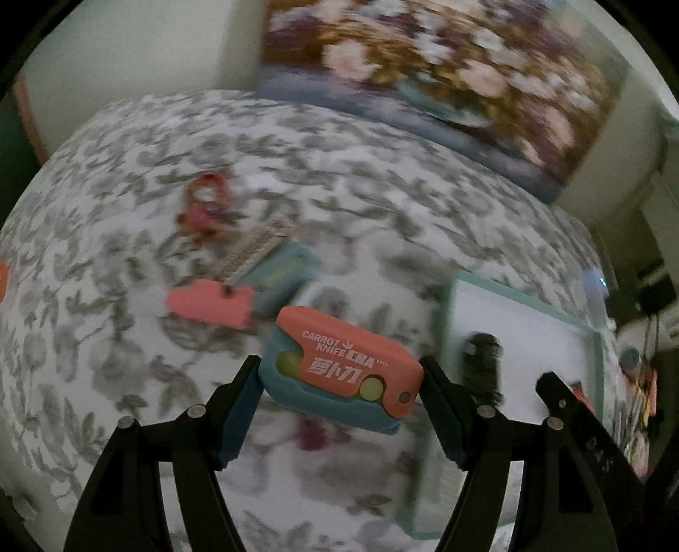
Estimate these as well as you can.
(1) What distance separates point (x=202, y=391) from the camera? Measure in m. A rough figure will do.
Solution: About 0.17 m.
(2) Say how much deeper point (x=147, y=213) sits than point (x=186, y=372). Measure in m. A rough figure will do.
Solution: About 0.05 m.
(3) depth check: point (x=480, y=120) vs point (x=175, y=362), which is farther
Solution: Point (x=480, y=120).
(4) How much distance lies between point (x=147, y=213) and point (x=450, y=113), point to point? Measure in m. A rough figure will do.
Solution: About 0.44 m.
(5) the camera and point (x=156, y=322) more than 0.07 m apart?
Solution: Yes.
